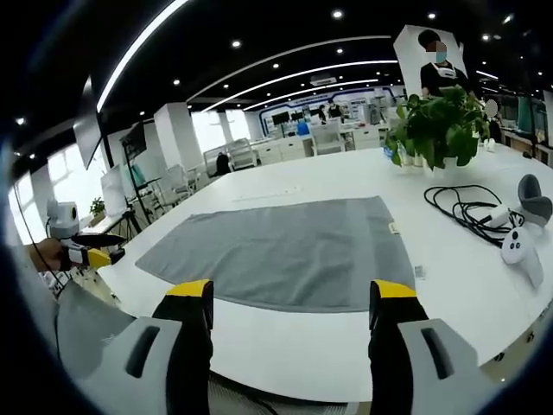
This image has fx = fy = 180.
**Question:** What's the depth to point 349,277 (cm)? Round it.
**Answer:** 26

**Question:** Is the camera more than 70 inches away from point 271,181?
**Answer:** Nope.

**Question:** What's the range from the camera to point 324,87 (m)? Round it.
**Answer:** 5.51

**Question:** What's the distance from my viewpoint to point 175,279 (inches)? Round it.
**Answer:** 13

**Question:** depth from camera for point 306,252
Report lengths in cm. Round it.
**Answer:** 34

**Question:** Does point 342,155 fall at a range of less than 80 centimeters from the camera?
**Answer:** Nope.

